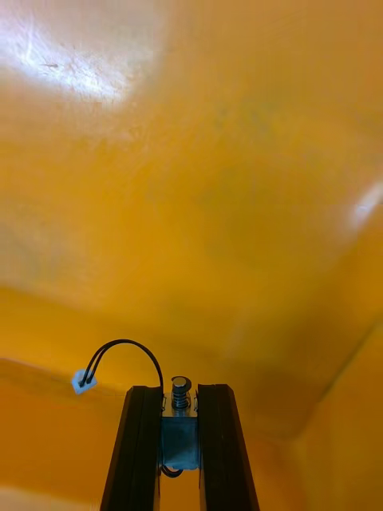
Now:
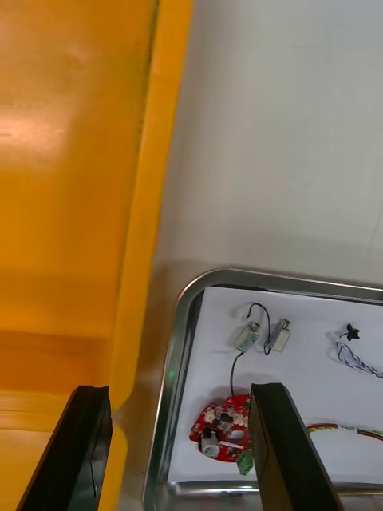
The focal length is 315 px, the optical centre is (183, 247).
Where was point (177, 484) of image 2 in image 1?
out of view
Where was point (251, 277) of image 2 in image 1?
out of view
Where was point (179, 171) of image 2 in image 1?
out of view
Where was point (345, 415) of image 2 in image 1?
out of view
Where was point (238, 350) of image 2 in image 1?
out of view
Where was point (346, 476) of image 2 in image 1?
out of view
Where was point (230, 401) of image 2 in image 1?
out of view
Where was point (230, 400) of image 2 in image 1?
out of view
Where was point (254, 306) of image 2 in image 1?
out of view
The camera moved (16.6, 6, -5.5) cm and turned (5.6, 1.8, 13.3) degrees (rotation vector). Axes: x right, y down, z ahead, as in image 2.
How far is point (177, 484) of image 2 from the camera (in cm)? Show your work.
Match in image 1: out of view, so can't triangulate
Depth by eye ≈ 31.2 cm
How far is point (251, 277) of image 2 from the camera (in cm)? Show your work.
Match in image 1: out of view, so can't triangulate
Depth by eye ≈ 24.0 cm
